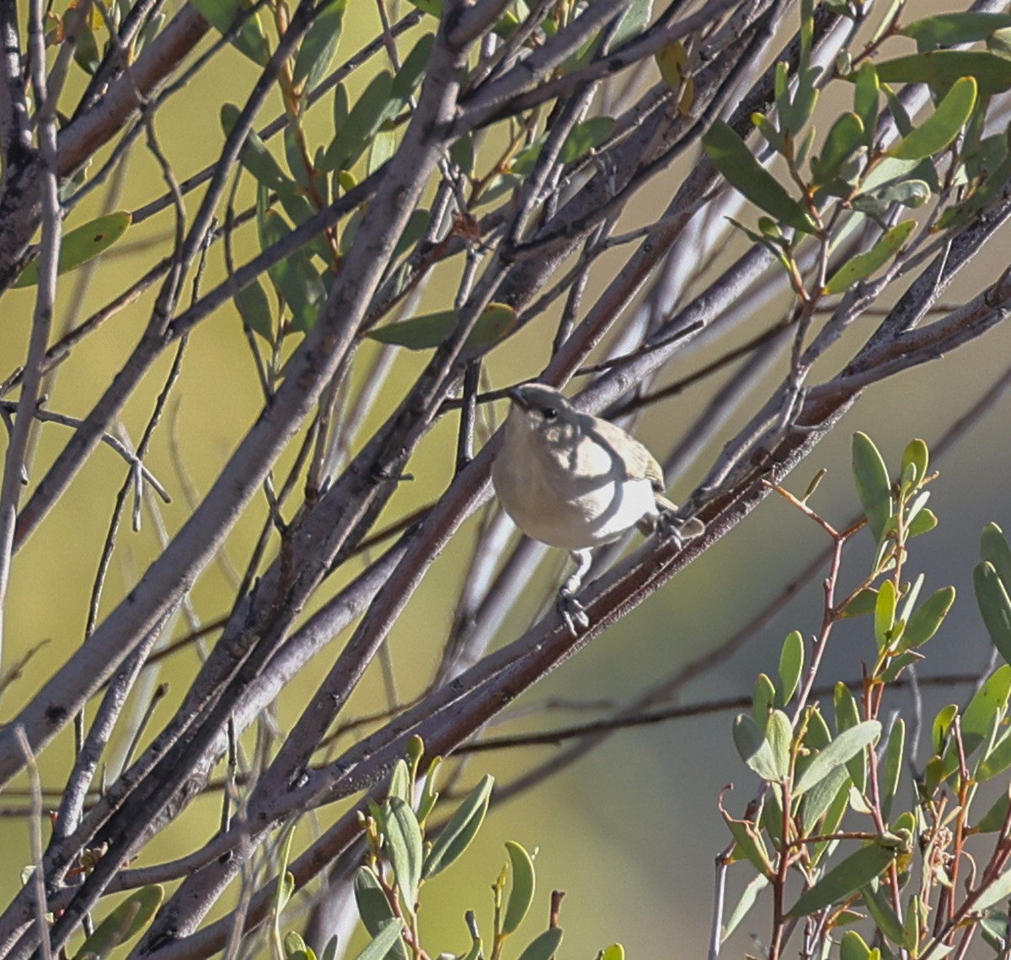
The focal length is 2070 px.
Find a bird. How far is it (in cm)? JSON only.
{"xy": [578, 484], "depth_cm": 73.3}
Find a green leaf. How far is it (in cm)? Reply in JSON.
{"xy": [445, 327], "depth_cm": 56.2}
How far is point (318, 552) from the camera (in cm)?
53.5
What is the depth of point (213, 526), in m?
0.521
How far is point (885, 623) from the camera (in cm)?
55.5
